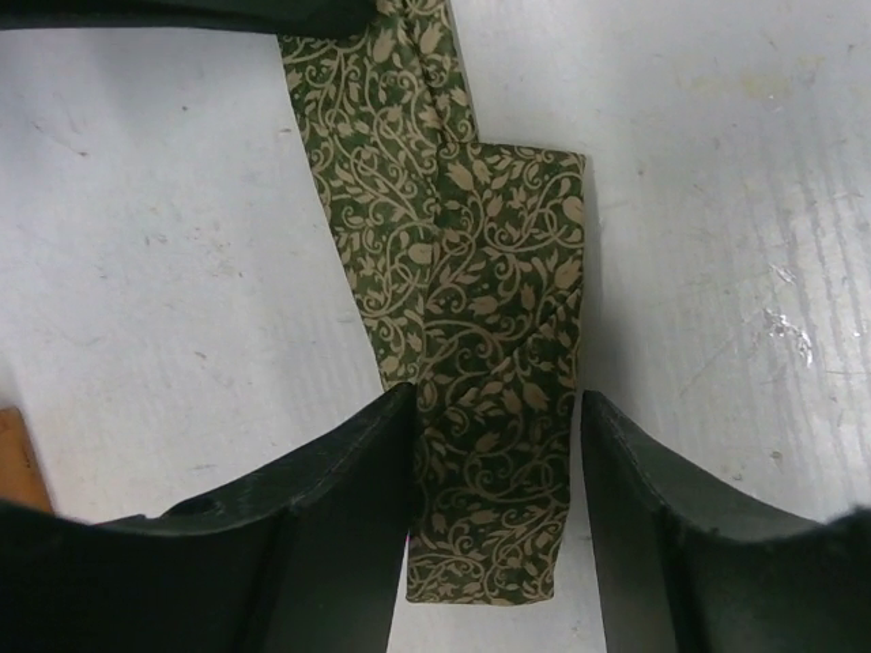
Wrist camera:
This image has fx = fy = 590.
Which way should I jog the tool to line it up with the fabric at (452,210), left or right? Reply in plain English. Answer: To grasp the fabric at (452,210), the jaws have to slide left.
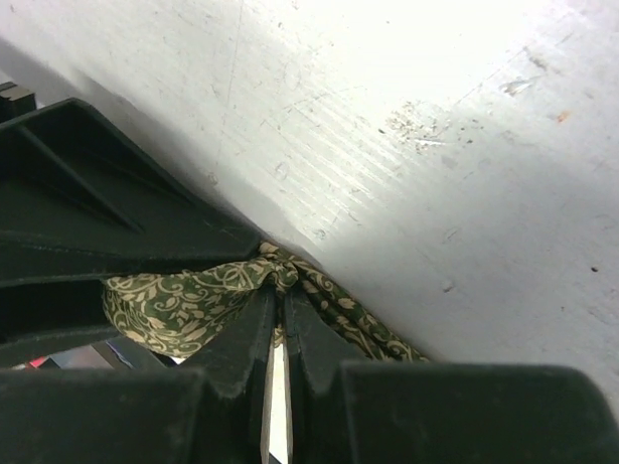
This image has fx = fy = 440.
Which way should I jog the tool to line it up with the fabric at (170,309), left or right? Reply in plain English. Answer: To grasp the fabric at (170,309), the jaws have to slide left.
